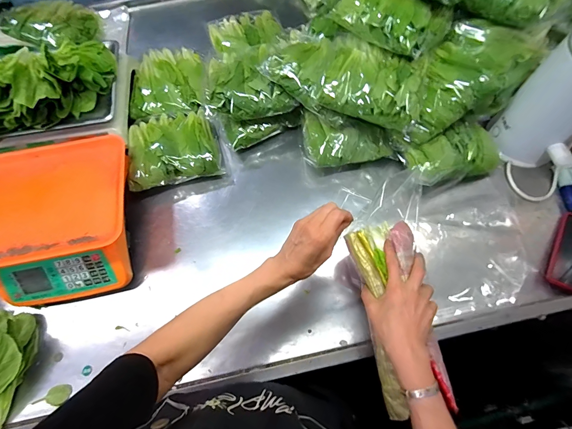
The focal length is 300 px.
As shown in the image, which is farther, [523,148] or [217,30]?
[217,30]

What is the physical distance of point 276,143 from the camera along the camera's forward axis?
72.4cm

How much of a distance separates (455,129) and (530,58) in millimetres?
170

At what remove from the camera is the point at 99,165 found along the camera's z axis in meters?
0.57

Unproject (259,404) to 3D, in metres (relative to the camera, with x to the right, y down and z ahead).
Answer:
(-0.033, 0.234, 0.369)

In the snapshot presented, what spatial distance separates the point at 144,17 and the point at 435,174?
935 millimetres

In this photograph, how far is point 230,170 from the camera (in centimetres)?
68.9

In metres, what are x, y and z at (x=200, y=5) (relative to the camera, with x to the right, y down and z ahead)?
(-0.261, -0.640, 0.915)

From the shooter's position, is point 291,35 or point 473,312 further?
point 291,35

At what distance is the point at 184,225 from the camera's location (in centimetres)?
63.5

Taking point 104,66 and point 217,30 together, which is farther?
point 217,30

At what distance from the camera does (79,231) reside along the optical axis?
20.88 inches

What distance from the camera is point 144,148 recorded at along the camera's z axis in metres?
0.64

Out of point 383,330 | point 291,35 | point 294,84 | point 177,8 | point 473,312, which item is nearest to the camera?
point 383,330

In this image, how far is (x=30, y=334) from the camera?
544 mm

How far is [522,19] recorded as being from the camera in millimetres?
508

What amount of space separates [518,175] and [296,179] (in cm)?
49.0

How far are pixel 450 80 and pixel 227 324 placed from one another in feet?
1.94

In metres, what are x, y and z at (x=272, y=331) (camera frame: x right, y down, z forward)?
(-0.025, 0.216, 0.553)

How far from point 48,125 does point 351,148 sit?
0.62 meters

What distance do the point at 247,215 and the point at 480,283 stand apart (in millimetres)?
467

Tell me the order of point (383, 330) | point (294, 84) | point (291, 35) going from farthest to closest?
1. point (291, 35)
2. point (294, 84)
3. point (383, 330)

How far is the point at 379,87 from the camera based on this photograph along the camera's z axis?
550 mm
